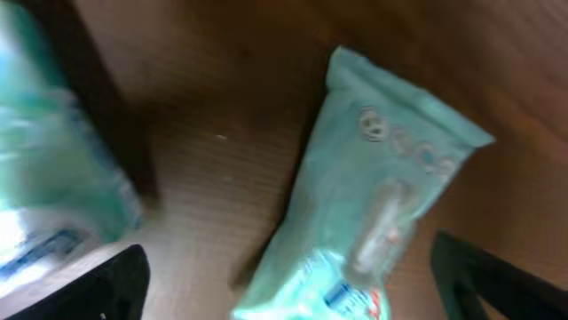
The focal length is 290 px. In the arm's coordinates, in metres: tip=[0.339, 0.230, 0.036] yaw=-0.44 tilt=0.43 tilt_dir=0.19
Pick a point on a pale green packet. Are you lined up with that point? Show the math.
Pale green packet: pixel (382, 204)
Where the gripper would land: (247, 216)
Offset right in the image ≈ 0.047 m
Offset up in the image ≈ 0.012 m
Image right, in the arm's axes = (cos(yaw), sin(yaw)) = (cos(-0.44), sin(-0.44)) = (0.905, -0.426)
Image up, in the arm's axes = (-sin(yaw), cos(yaw)) = (0.426, 0.905)
Move = offset right * image right + offset up * image up = 0.047 * (0.905, -0.426) + 0.012 * (0.426, 0.905) = (0.048, -0.009) m
Target = tip + move = (0.339, 0.230) + (0.048, -0.009) = (0.387, 0.221) m
Distance to move = sqrt(0.048^2 + (-0.009)^2) = 0.049 m
Lined up (within 0.02 m)? 0.049 >= 0.02, so no
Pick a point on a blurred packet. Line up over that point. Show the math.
Blurred packet: pixel (49, 178)
Where the gripper would land: (247, 216)
Offset right in the image ≈ -0.065 m
Offset up in the image ≈ 0.031 m
Image right, in the arm's axes = (cos(yaw), sin(yaw)) = (cos(-0.44), sin(-0.44)) = (0.905, -0.426)
Image up, in the arm's axes = (-sin(yaw), cos(yaw)) = (0.426, 0.905)
Move = offset right * image right + offset up * image up = -0.065 * (0.905, -0.426) + 0.031 * (0.426, 0.905) = (-0.046, 0.056) m
Target = tip + move = (0.339, 0.230) + (-0.046, 0.056) = (0.293, 0.286) m
Distance to move = sqrt((-0.046)^2 + 0.056^2) = 0.072 m
Already lined up (within 0.02 m)? 0.072 >= 0.02, so no
